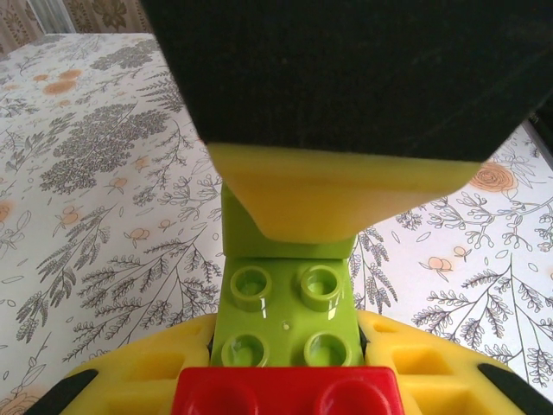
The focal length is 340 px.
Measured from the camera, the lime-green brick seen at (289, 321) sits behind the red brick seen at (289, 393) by 2.5 centimeters.
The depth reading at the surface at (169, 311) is 19.5 centimeters.
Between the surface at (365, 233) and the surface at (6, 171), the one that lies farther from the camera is the surface at (6, 171).
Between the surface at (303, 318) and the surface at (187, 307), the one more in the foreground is the surface at (303, 318).
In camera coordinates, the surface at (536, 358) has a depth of 16.6 centimeters.
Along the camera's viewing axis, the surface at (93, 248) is 23.2 centimeters out.
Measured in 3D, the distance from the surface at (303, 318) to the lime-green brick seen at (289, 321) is 0.3 centimeters.
